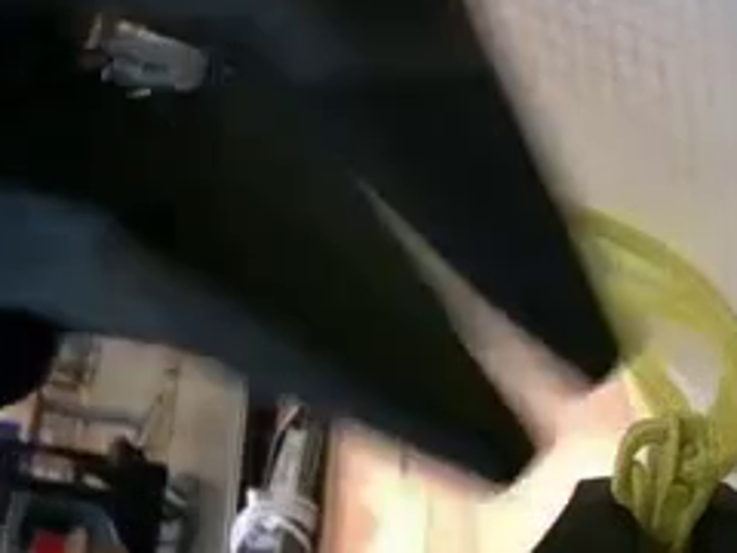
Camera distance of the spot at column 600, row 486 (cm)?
That's 10.1 cm.
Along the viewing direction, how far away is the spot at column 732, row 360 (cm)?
Depth: 10.1 cm.
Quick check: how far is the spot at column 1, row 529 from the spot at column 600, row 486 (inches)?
That's roughly 172.6 in.
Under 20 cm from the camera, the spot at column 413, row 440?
yes
